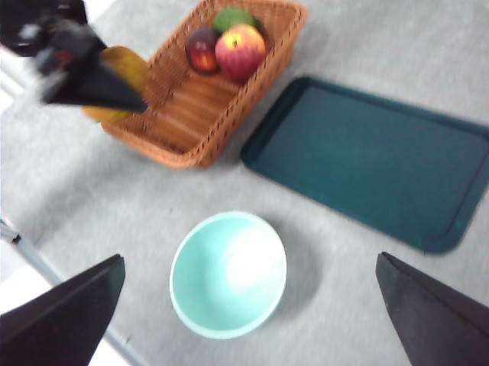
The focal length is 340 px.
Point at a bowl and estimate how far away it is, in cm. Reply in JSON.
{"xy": [228, 275], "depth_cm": 39.0}
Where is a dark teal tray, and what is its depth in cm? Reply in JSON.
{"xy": [375, 164], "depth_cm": 39.5}
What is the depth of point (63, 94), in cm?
30.6
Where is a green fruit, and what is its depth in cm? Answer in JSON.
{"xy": [233, 17], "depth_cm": 50.1}
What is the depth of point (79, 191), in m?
0.521
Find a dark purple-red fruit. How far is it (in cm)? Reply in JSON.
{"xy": [202, 48], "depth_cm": 49.5}
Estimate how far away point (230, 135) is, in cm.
47.3
